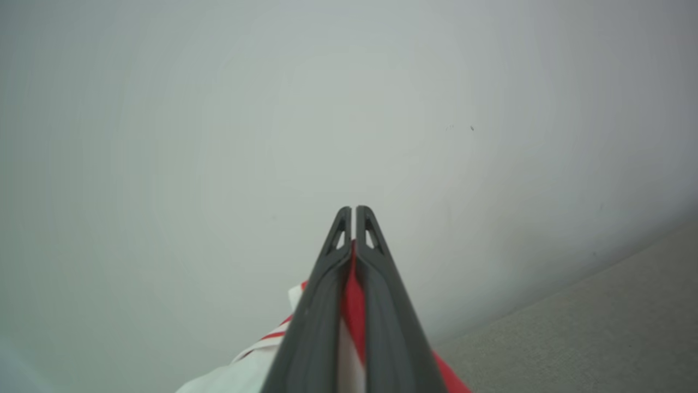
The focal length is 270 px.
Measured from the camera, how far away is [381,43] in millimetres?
367

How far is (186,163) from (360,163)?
0.269 metres

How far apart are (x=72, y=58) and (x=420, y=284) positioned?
2.078 ft

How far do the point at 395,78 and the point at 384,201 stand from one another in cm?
18.3

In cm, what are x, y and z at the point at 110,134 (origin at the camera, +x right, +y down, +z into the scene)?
(-36.3, -11.2, 38.5)

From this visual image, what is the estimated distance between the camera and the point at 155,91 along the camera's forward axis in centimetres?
37.2

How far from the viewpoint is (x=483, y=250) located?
44.4 cm

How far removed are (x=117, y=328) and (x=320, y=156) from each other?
48.7cm

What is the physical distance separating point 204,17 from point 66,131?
273 millimetres

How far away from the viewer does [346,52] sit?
1.213ft

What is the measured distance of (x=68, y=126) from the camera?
1.218ft

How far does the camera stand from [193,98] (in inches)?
14.90

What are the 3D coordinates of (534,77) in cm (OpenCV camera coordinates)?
(27.9, -19.5, 37.7)

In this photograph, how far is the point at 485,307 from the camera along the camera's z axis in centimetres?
47.2

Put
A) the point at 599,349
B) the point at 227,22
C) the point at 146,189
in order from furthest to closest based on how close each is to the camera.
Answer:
1. the point at 146,189
2. the point at 227,22
3. the point at 599,349

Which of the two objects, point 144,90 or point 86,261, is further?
point 86,261

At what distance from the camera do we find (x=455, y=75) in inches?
14.75

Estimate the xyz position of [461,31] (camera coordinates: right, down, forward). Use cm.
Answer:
(16.1, -25.0, 36.0)

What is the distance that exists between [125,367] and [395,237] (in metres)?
0.571

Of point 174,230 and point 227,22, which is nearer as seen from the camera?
point 227,22

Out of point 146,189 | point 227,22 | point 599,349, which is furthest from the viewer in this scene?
point 146,189

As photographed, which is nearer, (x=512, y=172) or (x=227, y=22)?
(x=227, y=22)

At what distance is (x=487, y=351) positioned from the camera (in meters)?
0.304
